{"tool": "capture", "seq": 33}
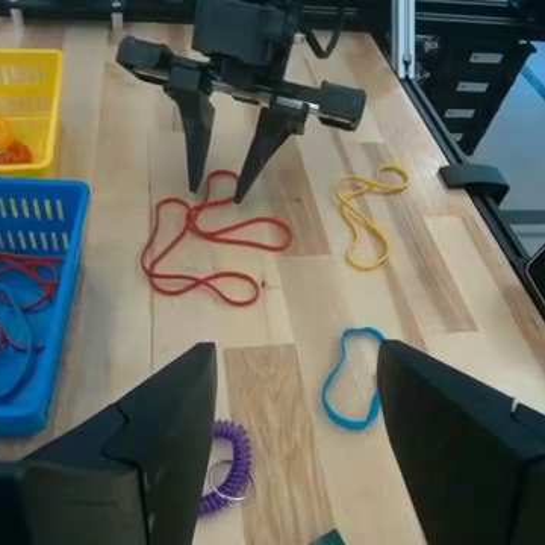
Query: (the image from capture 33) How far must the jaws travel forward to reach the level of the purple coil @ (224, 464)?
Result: 11.4 cm.
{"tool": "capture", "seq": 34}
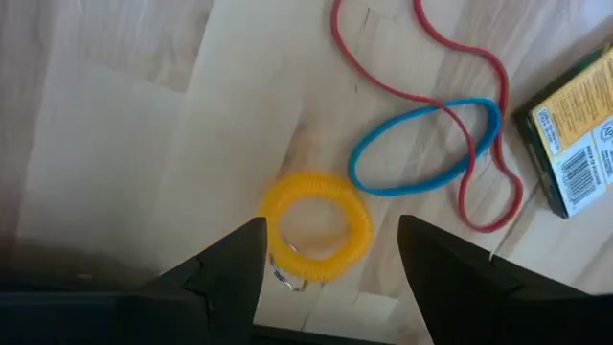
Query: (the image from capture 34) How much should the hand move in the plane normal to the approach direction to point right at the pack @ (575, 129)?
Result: Right 11.2 cm; up 2.7 cm.
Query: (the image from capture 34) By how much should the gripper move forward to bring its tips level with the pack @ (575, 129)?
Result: 4.3 cm.
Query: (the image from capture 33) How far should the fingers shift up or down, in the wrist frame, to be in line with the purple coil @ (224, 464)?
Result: Down 12.7 cm.
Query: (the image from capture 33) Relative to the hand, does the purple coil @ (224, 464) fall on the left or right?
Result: Left.
